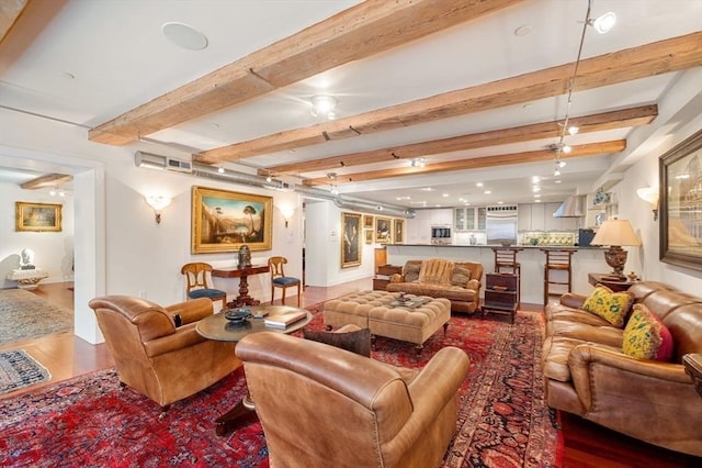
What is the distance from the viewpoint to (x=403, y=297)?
4.16 meters

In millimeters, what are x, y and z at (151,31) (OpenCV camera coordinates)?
(-1237, -1257, 1938)

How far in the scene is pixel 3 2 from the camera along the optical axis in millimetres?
1553

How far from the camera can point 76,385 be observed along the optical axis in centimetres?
275

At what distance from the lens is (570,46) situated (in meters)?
2.07

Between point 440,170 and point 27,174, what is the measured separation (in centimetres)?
815

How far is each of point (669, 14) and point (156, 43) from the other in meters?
3.11

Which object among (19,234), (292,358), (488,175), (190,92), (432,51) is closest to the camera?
(292,358)

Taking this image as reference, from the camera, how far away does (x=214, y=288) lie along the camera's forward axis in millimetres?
5223

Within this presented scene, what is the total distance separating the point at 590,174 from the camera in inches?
207

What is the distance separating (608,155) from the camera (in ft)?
15.9

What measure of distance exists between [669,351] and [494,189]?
18.0 ft

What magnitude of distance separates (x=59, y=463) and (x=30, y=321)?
4.28m

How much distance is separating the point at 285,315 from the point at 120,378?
4.94 feet

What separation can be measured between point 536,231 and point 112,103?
10.5 metres

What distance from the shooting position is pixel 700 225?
8.11ft

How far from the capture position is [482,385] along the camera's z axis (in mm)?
2773

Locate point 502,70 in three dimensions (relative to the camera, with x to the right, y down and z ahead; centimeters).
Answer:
(116, -125, 238)

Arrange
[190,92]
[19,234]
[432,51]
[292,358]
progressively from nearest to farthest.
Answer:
[292,358] < [432,51] < [190,92] < [19,234]

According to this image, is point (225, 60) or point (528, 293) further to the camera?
point (528, 293)

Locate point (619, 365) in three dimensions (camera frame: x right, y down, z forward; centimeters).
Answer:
(164, 80, 191)

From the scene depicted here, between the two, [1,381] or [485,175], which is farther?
[485,175]

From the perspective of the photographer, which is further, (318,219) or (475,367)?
(318,219)
